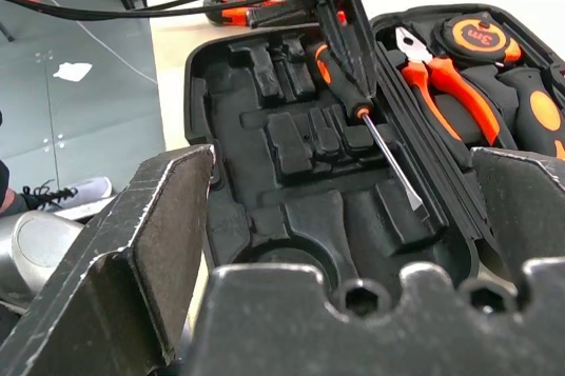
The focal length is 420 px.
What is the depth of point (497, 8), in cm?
37.1
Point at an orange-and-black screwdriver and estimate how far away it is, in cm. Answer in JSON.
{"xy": [356, 105], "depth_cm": 29.1}
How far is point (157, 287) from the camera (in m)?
0.064
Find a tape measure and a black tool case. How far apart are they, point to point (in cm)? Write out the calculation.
Tape measure: at (473, 37), depth ≈ 34.5 cm
Black tool case: at (305, 191), depth ≈ 26.8 cm
Difference across the image ≈ 18.1 cm
Depth difference = 34.5 - 26.8 = 7.7 cm
Straight-line distance = sqrt(difference across the image^2 + depth difference^2) = sqrt(18.1^2 + 7.7^2) = 19.7 cm
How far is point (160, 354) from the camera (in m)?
0.068
